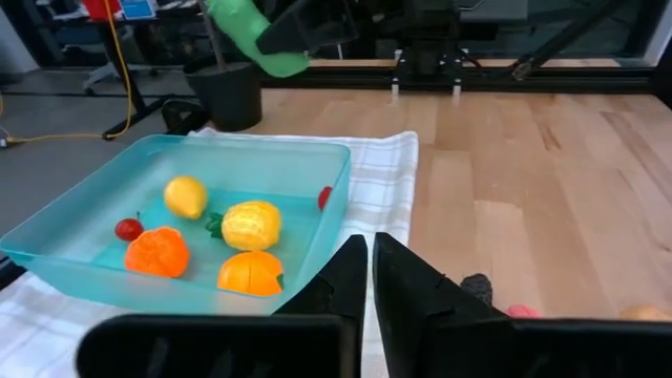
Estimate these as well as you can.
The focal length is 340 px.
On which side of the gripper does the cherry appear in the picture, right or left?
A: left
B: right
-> A
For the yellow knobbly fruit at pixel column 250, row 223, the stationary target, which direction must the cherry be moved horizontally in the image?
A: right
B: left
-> A
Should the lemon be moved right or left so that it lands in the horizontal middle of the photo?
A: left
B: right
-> B
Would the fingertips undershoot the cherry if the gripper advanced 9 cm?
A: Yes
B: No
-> A
